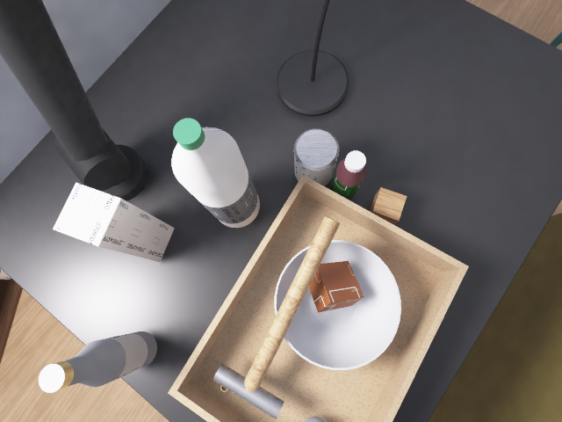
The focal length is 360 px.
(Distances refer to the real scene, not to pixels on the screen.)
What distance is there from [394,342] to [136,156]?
22.45 inches

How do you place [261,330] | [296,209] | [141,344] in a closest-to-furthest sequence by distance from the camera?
[141,344] → [261,330] → [296,209]

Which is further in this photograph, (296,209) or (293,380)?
(296,209)

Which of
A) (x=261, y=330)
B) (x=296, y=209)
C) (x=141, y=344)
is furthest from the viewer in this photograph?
(x=296, y=209)

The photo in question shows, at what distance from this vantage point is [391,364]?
1.962ft

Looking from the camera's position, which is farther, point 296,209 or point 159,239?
point 296,209

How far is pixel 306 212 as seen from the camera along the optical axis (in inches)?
26.22

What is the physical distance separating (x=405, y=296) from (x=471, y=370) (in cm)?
62.1

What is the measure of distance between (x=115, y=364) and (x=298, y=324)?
27.7 cm

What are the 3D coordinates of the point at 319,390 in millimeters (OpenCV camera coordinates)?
(63, 298, 594)

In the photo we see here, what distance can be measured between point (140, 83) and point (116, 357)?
0.539m

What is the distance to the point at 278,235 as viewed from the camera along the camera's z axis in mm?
650

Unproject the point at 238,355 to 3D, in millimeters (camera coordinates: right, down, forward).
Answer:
(-73, 247, 613)

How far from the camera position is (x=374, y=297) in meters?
0.604

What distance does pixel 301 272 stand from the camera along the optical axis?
0.521 meters

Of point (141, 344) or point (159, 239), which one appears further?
point (159, 239)

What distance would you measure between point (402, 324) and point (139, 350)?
1.419 ft

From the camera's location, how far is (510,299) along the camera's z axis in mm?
1097

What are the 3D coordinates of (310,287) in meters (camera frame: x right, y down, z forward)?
(0.048, 0.123, 0.582)

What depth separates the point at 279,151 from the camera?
0.700 metres

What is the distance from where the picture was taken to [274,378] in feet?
1.974

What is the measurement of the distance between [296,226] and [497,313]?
84.0 centimetres

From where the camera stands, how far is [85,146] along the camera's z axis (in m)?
0.531
